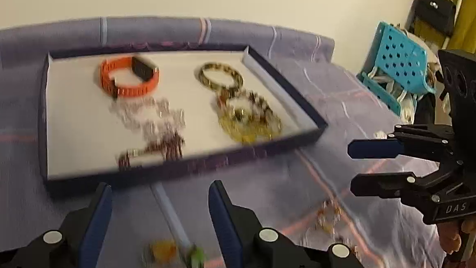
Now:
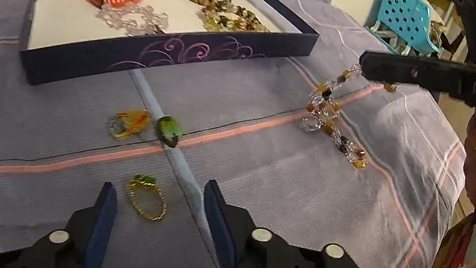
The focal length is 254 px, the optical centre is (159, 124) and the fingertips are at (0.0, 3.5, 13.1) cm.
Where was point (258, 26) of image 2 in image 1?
[270, 117]
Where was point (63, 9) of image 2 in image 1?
[74, 96]
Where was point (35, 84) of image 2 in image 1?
[56, 199]
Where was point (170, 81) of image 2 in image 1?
[192, 202]
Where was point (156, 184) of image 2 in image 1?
out of view
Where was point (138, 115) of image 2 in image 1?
[167, 248]
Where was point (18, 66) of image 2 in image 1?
[36, 176]
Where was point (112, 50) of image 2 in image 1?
[136, 176]
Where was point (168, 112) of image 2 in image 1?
[193, 238]
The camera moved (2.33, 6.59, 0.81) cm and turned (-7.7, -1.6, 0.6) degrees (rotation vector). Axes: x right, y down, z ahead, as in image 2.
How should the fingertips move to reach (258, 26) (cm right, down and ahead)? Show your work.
Match in image 1: (270, 117)
Lens distortion: too large to triangulate
Estimated depth ~ 25.7 cm
Right of the camera ~ 11.2 cm
Down from the camera ~ -11.1 cm
From the fingertips = (right, down, depth) - fingertips = (11.2, -11.1, 25.7) - (0.0, 3.5, 13.1) = (11.2, -14.6, 12.6) cm
Is that point where the fingertips would close? no
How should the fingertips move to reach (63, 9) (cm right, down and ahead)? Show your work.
Match in image 1: (74, 96)
Lens distortion: too large to triangulate
Estimated depth ~ 25.2 cm
Right of the camera ~ -10.9 cm
Down from the camera ~ -13.0 cm
From the fingertips = (right, down, depth) - fingertips = (-10.9, -13.0, 25.2) - (0.0, 3.5, 13.1) = (-10.9, -16.5, 12.1) cm
Is that point where the fingertips would close? no
